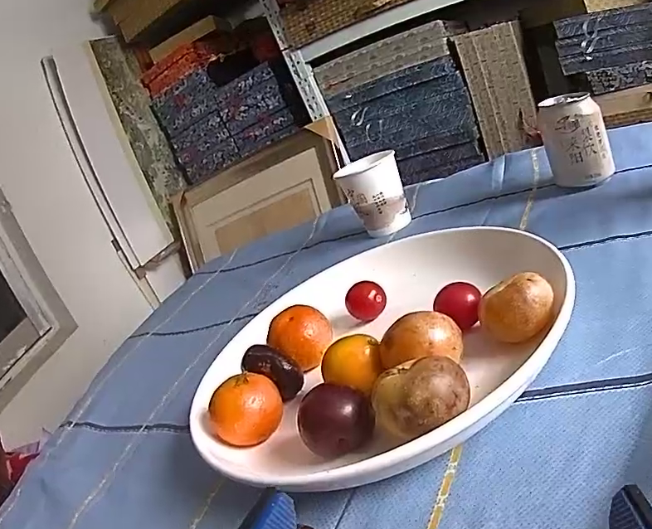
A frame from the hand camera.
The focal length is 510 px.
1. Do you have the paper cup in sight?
Yes.
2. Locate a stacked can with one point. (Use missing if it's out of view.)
missing
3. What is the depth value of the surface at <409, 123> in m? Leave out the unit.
1.41
